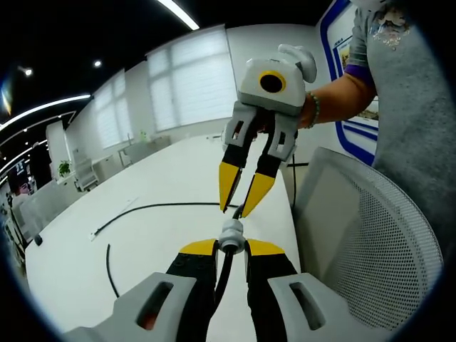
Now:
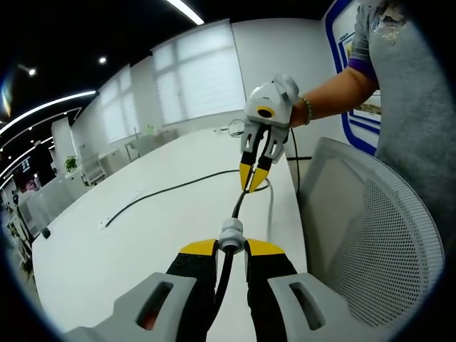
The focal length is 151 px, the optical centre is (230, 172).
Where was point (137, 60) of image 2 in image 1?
[132, 64]
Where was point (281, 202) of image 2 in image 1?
[275, 214]
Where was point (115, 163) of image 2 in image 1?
[108, 169]
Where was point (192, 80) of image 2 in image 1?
[186, 86]
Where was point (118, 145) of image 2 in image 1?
[111, 151]
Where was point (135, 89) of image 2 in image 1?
[129, 94]
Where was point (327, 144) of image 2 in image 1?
[324, 154]
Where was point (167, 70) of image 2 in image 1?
[161, 75]
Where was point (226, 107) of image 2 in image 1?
[219, 114]
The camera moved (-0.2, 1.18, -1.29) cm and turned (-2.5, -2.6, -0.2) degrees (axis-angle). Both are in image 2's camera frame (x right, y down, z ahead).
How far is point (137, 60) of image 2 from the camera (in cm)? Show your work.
In image 1: (132, 64)
Lens distortion: too large to triangulate
Estimated depth: about 226.2 cm
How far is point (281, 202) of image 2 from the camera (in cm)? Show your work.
In image 1: (275, 214)
Lens distortion: small
Corrected for the turn = (275, 214) rotated by (2.5, 2.6, 0.2) degrees = (282, 208)
Disparity in y = 208 - 202 = 6 px, too small to triangulate
Estimated depth: about 37.1 cm
